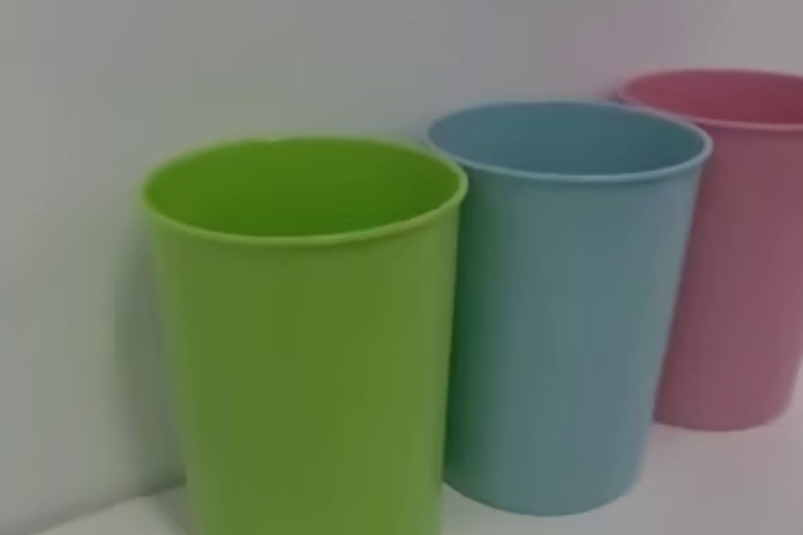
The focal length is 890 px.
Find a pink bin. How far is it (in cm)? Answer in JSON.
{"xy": [750, 252], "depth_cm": 57.0}
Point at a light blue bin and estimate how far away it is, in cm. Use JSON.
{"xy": [565, 311], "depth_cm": 49.1}
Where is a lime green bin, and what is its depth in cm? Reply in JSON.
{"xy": [304, 376], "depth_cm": 41.8}
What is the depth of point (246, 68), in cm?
50.3
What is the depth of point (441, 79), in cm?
57.0
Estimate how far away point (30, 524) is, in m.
0.556
